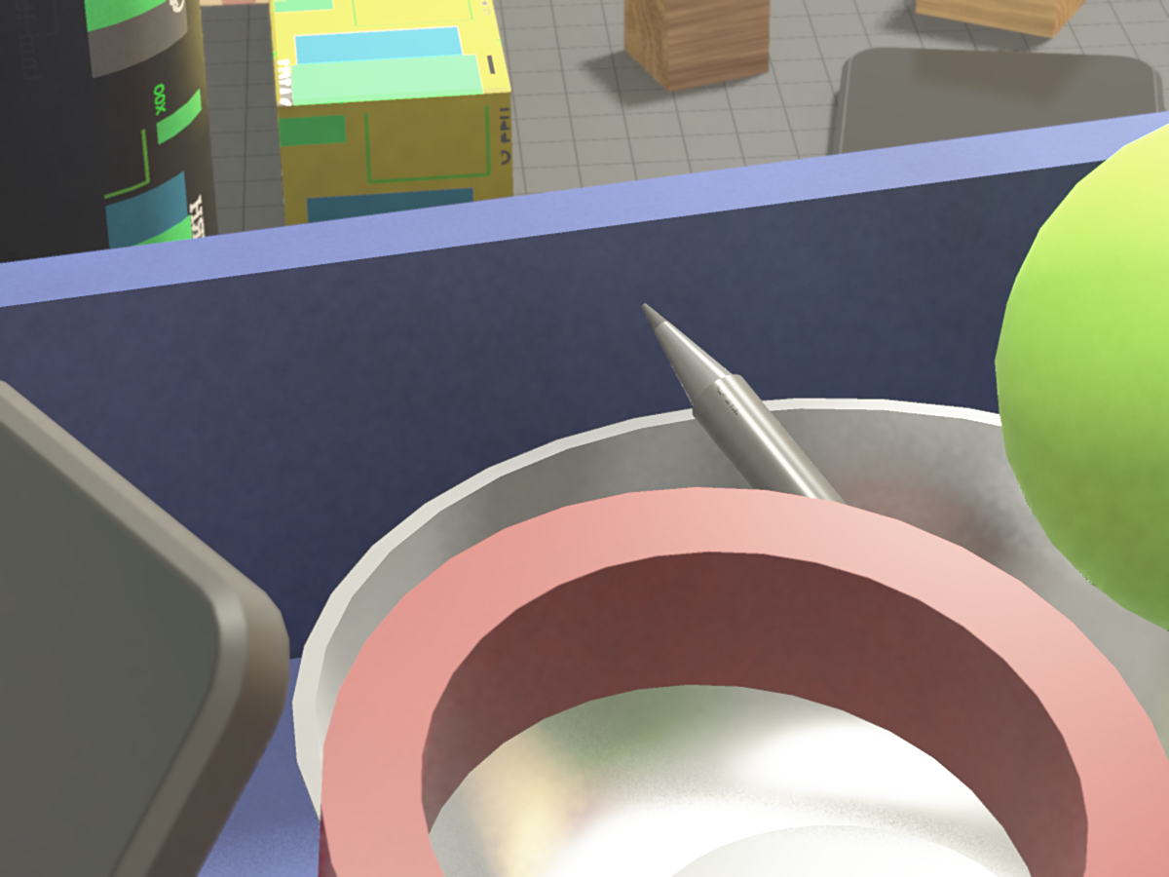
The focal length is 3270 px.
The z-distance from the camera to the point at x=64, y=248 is 58.9 cm.
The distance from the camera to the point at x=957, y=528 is 50.1 cm.
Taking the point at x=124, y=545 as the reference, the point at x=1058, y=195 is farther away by 23.6 cm.
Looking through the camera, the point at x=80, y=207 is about 58.6 cm away.
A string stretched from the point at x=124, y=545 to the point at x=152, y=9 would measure 30.4 cm.
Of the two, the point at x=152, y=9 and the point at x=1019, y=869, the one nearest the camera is the point at x=1019, y=869.
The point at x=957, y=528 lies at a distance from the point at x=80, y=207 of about 17.9 cm.
